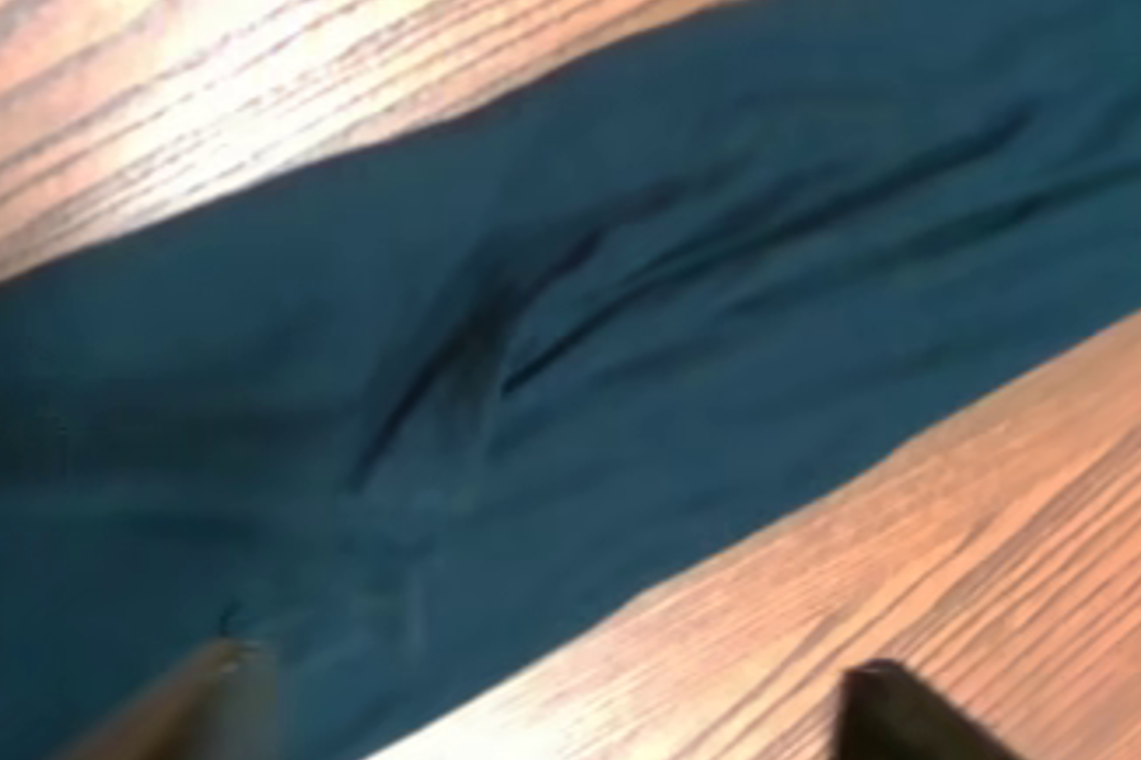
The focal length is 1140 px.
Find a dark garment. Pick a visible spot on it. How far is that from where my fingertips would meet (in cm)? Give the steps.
Where the fingertips would meet: at (549, 700), depth ≈ 9.5 cm
Dark garment: at (365, 418), depth ≈ 34.0 cm
Forward = object depth − fingertip depth = 34.0 − 9.5 = 24.5 cm
Right of the fingertips ≈ -5.7 cm
Down from the fingertips ≈ 0.2 cm
Distance = √(forward² + right² + down²) = √(24.5² + (-5.7)² + 0.2²) = 25.2 cm
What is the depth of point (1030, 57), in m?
0.428
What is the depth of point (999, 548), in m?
0.441
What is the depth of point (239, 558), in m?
0.327
